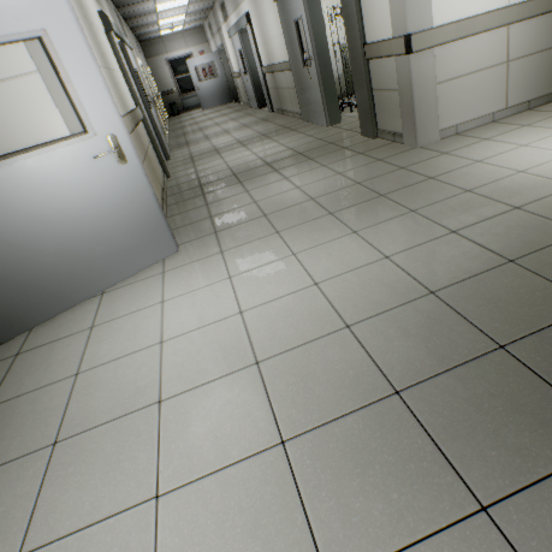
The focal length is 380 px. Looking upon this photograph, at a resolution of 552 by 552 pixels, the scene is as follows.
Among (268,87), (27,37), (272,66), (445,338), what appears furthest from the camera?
(268,87)

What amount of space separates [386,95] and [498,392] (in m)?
4.17

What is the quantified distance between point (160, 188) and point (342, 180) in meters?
2.52

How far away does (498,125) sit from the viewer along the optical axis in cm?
425

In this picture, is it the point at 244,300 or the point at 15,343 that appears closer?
the point at 244,300

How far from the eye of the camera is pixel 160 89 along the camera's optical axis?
1876 centimetres

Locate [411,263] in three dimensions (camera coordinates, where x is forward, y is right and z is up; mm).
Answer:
(2326, 842, 77)

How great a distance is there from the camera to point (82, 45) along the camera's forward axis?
8.70ft

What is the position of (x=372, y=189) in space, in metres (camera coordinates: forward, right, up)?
(3.58, 0.92, 0.82)

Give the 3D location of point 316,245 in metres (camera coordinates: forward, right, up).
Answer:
(2.88, 0.31, 0.23)

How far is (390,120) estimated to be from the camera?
186 inches

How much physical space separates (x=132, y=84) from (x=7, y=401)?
4992 millimetres

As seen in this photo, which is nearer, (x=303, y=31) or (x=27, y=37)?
(x=27, y=37)

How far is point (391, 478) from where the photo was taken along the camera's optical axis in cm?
128

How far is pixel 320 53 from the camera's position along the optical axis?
20.4 feet

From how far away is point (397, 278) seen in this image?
7.34 feet

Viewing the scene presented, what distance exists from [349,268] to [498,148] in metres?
2.38

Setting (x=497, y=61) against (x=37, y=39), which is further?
(x=497, y=61)

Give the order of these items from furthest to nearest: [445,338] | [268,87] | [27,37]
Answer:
[268,87]
[27,37]
[445,338]

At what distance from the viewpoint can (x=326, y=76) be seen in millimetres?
6374

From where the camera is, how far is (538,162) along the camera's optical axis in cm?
309

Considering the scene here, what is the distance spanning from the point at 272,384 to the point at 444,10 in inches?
163

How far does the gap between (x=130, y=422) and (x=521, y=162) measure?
3.51m
